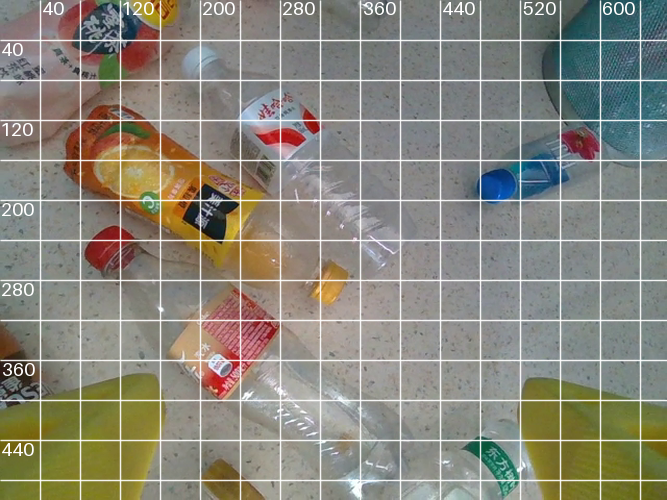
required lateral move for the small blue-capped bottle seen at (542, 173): Right
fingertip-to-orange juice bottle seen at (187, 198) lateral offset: 0.099 m left
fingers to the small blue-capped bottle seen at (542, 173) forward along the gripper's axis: 0.310 m
